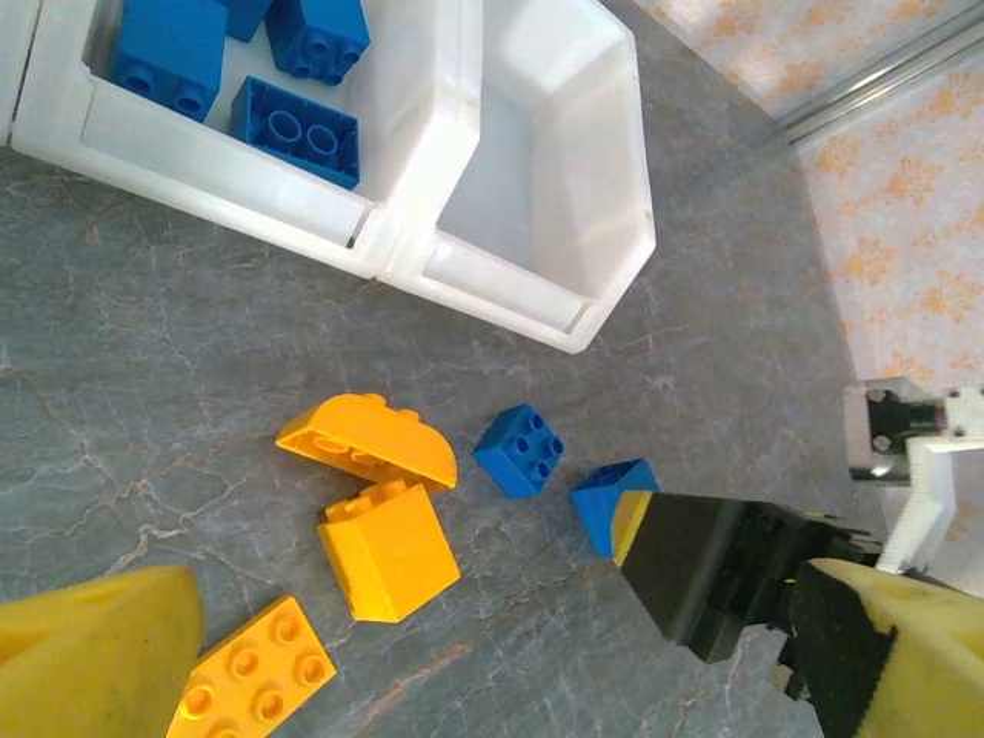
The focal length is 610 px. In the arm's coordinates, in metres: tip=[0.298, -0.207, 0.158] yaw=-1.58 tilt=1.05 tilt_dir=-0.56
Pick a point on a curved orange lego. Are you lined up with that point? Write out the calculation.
Curved orange lego: pixel (354, 434)
Going straight down, the gripper lands at: (198, 603)
Offset right in the image ~ 0.033 m
Offset up in the image ~ 0.056 m
Image right, in the arm's axes = (cos(yaw), sin(yaw)) = (cos(-1.58), sin(-1.58)) = (-0.009, -1.000)
Image up, in the arm's axes = (-sin(yaw), cos(yaw)) = (1.000, -0.009)
Move = offset right * image right + offset up * image up = 0.033 * (-0.009, -1.000) + 0.056 * (1.000, -0.009) = (0.056, -0.034) m
Target = tip + move = (0.298, -0.207) + (0.056, -0.034) = (0.354, -0.241) m
Distance to move = sqrt(0.056**2 + (-0.034)**2) = 0.066 m
Lined up (within 0.02 m)? 0.066 >= 0.02, so no
